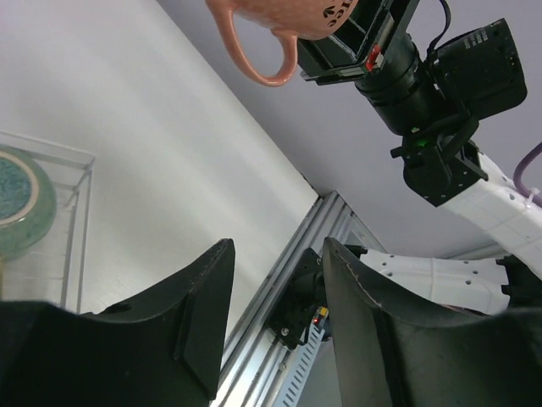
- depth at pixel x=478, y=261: 45.2cm.
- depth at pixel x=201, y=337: 9.2cm.
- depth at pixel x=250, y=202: 63.0cm.
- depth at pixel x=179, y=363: 7.3cm.
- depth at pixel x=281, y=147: 82.0cm.
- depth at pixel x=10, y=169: 28.1cm.
